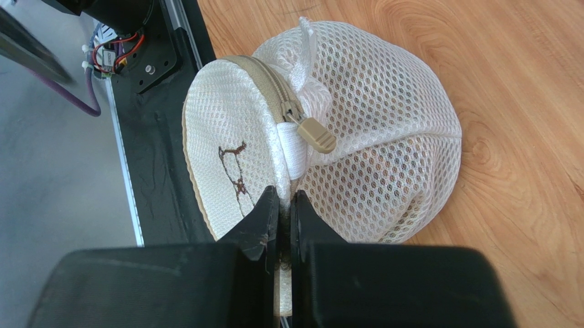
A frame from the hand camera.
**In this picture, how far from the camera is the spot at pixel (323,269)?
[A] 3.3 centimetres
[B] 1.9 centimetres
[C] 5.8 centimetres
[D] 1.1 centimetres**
A

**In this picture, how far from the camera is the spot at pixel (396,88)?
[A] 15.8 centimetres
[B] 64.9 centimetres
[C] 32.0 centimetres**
A

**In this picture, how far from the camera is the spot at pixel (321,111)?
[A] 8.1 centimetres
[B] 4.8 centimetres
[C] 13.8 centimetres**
C

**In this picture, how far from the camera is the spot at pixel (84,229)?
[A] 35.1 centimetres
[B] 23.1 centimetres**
A

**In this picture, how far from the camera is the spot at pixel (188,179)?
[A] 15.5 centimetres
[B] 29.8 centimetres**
B

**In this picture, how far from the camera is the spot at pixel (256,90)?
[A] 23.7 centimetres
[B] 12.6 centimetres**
B

